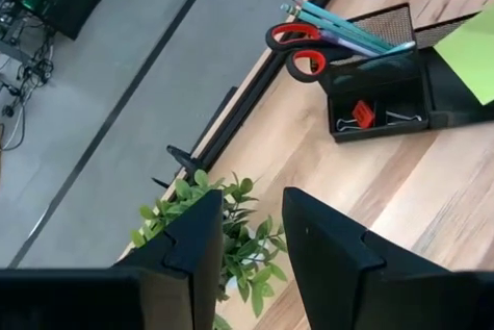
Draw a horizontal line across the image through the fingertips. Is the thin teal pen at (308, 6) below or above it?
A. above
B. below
A
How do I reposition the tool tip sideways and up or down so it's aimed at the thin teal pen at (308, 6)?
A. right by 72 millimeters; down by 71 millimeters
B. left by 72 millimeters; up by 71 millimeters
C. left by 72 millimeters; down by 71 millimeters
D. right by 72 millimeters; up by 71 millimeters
D
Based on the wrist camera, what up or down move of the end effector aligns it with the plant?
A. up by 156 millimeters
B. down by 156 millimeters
B
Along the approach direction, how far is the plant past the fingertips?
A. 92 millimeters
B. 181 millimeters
B
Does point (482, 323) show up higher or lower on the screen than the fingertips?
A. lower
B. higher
A
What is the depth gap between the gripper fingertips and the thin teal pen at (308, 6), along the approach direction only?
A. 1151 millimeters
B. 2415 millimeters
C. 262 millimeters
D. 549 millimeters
C
